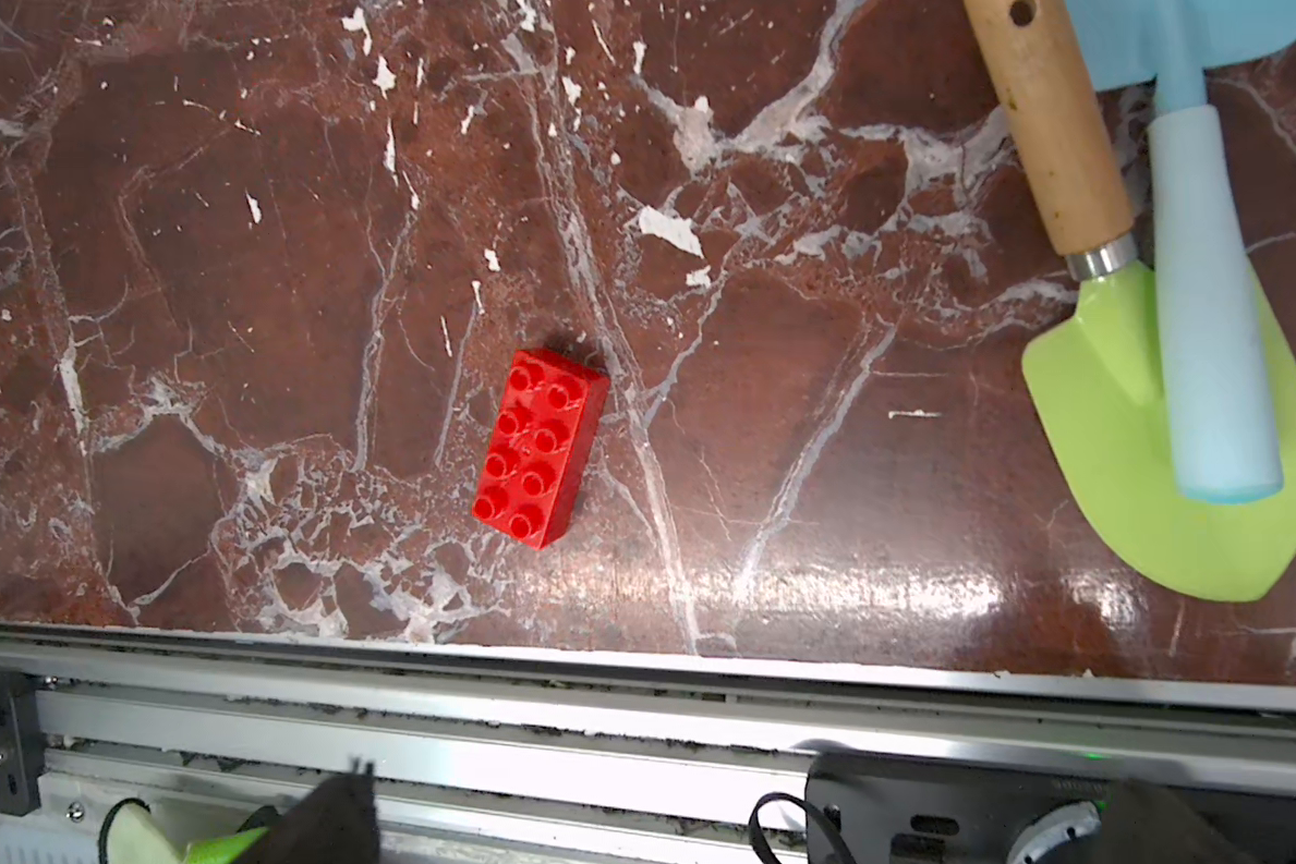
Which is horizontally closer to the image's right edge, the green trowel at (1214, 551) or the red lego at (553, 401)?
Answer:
the green trowel
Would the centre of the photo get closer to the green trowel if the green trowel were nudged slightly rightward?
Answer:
no
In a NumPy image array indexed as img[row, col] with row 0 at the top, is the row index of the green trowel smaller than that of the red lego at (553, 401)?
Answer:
no
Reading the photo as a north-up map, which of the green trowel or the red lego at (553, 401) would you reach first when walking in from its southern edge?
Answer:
the green trowel
